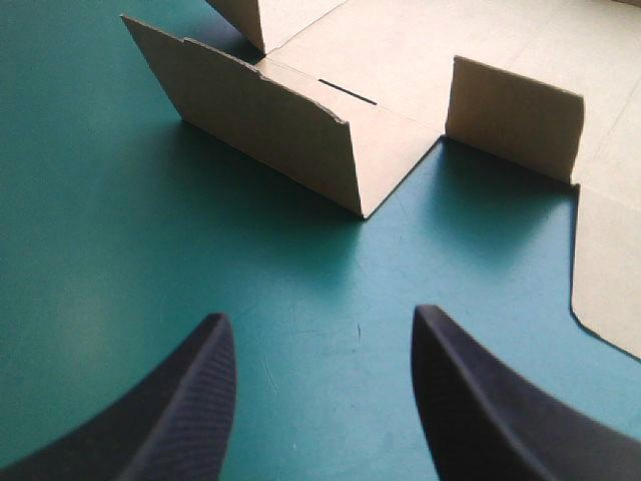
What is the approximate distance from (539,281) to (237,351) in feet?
0.604

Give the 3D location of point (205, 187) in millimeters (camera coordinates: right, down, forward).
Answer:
(-79, -20, 352)

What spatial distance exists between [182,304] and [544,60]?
373mm

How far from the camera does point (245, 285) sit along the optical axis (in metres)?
0.301

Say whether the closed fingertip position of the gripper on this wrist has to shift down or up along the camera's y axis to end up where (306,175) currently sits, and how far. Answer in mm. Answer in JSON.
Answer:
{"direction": "up", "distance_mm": 59}

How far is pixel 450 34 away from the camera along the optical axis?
1.556 feet

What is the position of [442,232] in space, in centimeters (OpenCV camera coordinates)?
(8.2, 1.1, 32.6)

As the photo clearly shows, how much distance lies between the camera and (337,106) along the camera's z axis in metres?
0.408

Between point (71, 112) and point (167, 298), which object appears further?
point (71, 112)

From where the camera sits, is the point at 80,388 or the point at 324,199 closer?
the point at 80,388

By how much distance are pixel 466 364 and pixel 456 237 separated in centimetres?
24.4

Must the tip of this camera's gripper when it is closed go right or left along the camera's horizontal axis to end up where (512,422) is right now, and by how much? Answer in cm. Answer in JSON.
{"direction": "right", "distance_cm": 2.6}

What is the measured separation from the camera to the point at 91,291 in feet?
0.978

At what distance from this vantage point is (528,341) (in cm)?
27.8

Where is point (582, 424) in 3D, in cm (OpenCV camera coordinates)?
(3.7, 2.9, 6.9)

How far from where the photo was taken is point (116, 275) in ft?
1.002

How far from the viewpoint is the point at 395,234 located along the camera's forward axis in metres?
0.325

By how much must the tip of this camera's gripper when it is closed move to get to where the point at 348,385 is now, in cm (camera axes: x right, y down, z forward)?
(1.5, 5.8, 14.2)

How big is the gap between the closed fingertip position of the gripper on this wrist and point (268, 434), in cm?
15.0

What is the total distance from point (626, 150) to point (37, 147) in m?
0.440

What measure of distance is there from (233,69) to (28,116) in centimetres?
21.7

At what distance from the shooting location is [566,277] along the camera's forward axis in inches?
12.00

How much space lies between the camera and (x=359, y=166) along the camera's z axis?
363 mm

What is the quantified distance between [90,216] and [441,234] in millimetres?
234

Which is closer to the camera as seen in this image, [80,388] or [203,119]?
[80,388]
